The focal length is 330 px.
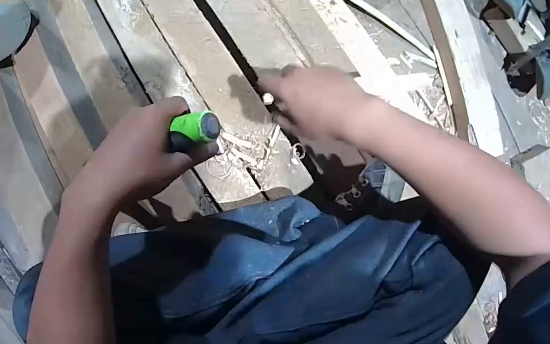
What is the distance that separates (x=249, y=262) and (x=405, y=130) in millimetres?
244

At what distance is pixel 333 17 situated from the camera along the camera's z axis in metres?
0.603

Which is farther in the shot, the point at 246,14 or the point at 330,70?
the point at 246,14

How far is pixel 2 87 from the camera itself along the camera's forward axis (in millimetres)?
470

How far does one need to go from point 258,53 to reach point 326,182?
0.770 ft

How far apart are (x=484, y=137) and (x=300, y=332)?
0.571m

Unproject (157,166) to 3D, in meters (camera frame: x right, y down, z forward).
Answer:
(-0.100, -0.005, 0.268)

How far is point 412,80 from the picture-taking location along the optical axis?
659 mm

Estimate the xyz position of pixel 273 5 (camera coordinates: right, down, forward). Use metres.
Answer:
(-0.002, -0.277, 0.498)

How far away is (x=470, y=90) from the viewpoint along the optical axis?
0.620 metres

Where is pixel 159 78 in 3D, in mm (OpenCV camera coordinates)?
(-187, -150, 495)

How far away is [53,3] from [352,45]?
598 millimetres

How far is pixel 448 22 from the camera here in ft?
2.001

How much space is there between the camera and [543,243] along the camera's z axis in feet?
0.656

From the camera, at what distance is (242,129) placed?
507mm

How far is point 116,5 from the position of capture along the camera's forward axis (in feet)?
1.529

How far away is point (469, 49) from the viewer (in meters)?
0.616

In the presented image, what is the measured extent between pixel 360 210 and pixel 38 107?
565 mm

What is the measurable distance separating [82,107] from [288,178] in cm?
41.6
